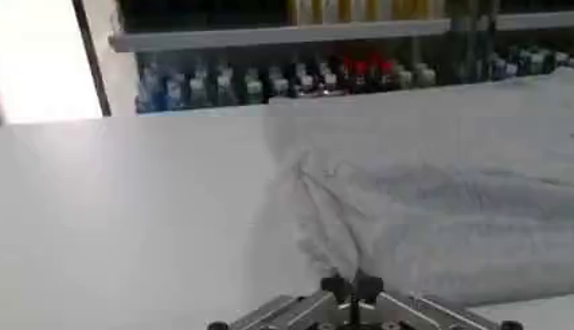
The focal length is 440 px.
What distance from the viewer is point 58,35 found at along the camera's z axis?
5.528 feet

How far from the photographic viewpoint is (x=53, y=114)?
1.829 m

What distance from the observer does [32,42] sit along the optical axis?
168.8 cm

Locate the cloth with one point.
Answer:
(511, 192)

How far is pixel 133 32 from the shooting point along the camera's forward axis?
1.051 m

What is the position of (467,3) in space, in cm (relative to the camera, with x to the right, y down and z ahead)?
(46.2, -41.4, 110.4)

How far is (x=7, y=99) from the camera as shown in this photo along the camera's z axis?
178.3 cm

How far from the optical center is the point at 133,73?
1212 mm

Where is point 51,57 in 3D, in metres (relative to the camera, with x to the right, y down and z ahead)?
(-0.872, -0.402, 1.721)

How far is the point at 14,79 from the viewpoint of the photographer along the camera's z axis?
1750 millimetres

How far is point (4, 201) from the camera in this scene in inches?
12.26
